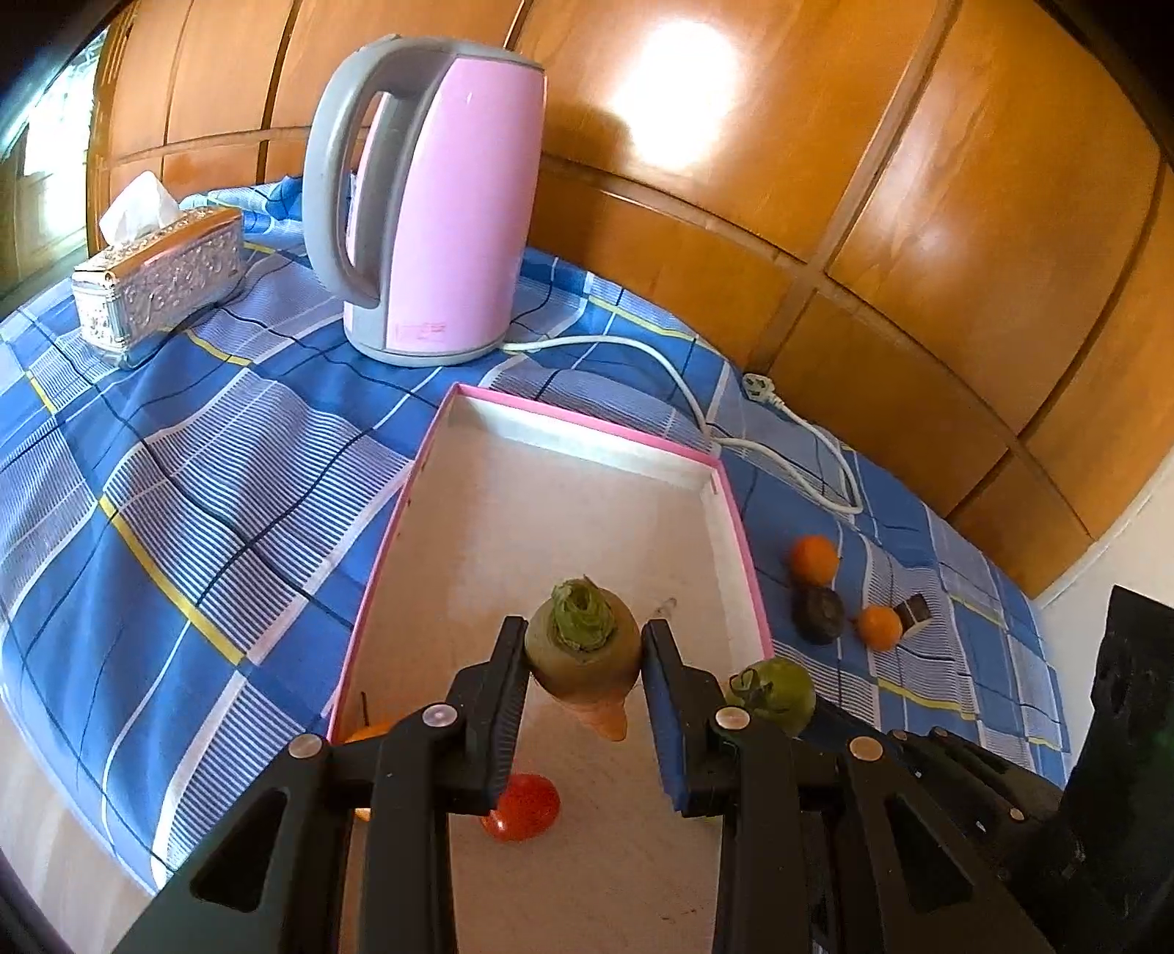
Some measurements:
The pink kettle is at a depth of 252 mm.
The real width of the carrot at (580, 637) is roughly 29 mm.
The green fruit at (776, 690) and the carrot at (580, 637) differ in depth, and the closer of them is the carrot.
